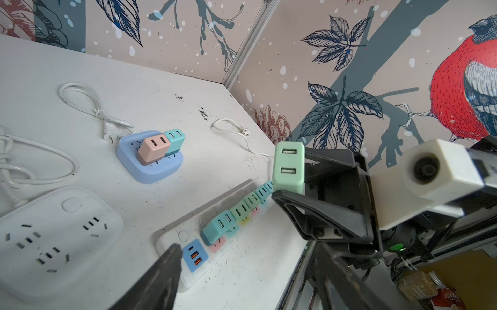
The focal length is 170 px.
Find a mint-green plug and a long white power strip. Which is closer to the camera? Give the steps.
Mint-green plug: pixel (289, 165), depth ≈ 15.2 cm
Long white power strip: pixel (172, 236), depth ≈ 26.3 cm
Comparison: 15.2 < 26.3
Answer: mint-green plug
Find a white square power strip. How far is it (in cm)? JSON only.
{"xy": [54, 236], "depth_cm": 19.2}
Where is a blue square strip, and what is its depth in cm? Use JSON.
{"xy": [149, 173], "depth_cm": 30.9}
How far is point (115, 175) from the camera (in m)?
0.303
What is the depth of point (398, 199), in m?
0.156
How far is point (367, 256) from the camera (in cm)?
15.6
